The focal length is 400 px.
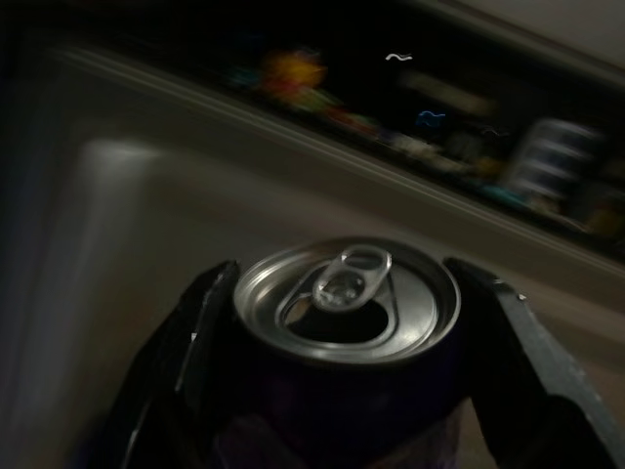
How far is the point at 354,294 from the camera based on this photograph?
9.0 centimetres

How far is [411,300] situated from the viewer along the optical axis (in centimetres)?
8.7

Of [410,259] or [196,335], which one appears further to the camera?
[410,259]

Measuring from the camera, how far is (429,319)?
0.272 ft

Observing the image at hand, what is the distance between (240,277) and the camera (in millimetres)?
97

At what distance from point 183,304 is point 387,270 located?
4.5 cm

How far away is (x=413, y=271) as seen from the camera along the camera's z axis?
3.74 inches

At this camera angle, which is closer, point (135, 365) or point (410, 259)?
point (135, 365)

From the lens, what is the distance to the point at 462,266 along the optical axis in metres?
0.09

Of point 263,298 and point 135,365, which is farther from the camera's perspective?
point 263,298

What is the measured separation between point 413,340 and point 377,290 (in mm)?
16

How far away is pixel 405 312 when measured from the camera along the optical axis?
8.4 centimetres

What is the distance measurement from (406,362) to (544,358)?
2.4cm

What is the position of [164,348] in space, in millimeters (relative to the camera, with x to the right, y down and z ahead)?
(-26, 20, 69)

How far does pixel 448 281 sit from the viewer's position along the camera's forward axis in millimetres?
89

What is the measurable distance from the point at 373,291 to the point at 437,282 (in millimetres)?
16

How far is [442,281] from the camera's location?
0.09 m

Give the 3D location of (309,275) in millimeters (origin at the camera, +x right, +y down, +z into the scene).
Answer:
(-2, 10, 97)

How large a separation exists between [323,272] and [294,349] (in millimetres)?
30

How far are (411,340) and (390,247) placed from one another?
31 mm

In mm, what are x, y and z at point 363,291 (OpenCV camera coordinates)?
(11, 13, 87)
